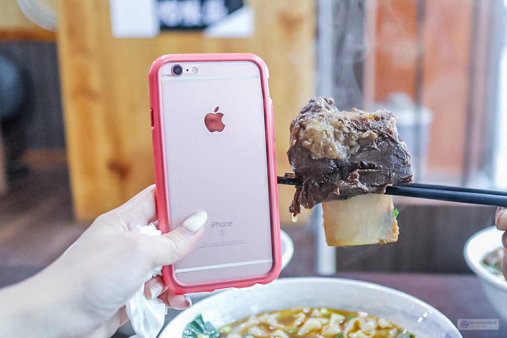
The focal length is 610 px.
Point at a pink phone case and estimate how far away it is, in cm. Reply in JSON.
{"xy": [163, 170], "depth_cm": 37.1}
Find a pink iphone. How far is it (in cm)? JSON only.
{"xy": [216, 167], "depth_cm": 37.8}
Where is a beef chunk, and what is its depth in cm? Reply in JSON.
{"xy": [344, 153], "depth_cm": 35.9}
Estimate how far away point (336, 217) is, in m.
0.386
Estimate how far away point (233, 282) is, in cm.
38.5
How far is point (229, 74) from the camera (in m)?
0.378
